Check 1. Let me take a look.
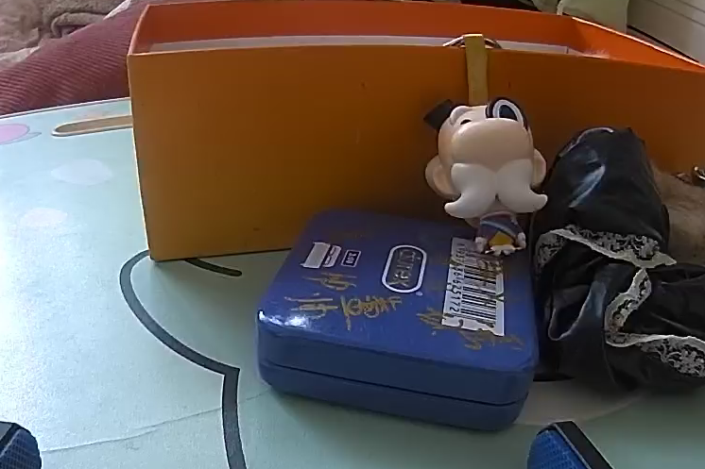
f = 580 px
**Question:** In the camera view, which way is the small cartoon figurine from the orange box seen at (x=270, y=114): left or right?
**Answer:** right

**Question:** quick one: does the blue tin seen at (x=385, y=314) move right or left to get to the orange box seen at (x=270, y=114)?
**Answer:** left

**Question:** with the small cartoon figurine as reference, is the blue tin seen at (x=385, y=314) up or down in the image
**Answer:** down

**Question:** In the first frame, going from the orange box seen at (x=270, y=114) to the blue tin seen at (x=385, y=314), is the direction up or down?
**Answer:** down

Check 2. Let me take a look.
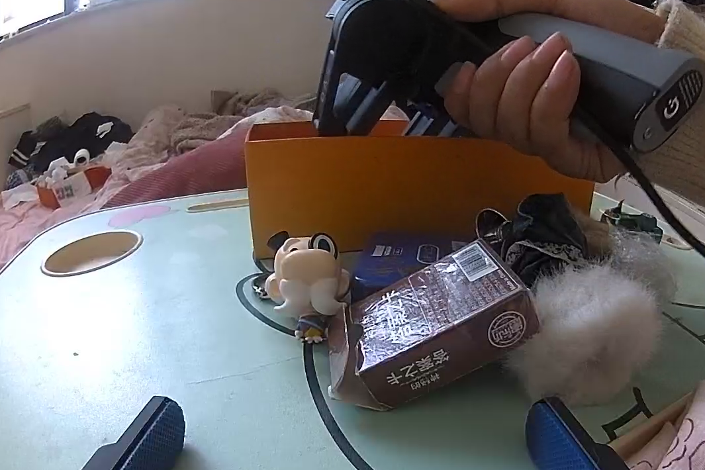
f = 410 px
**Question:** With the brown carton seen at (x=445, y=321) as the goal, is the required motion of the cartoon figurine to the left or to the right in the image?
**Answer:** right

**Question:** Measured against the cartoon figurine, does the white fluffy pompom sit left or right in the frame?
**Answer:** right

